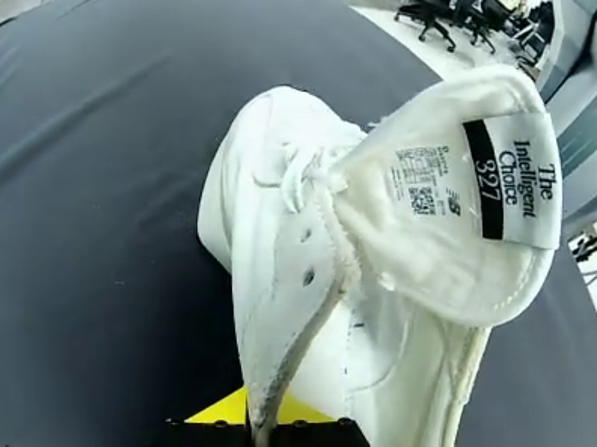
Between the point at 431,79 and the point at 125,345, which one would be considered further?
the point at 431,79

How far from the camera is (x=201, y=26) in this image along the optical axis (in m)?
0.368

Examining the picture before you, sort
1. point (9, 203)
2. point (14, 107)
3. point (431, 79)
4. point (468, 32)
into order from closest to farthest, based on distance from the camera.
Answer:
point (9, 203) → point (14, 107) → point (431, 79) → point (468, 32)

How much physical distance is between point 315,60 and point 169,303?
0.328 metres

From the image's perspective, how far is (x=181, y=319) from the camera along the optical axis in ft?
0.590

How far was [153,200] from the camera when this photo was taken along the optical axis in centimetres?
21.6

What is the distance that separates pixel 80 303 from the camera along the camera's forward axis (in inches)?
6.57

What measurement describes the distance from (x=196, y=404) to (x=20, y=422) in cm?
12.8

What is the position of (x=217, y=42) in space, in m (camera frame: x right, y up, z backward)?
(-0.093, 0.232, -0.347)

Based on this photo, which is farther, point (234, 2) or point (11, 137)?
point (234, 2)

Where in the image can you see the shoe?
(386, 291)

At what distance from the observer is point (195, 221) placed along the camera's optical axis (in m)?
0.215

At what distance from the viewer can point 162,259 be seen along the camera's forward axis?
19.6cm

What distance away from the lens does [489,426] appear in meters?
0.185

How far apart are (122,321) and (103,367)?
1.30 inches

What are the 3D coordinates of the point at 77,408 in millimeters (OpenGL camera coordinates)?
(-132, -109, -133)

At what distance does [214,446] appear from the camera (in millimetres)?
63

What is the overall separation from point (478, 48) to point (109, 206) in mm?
4439
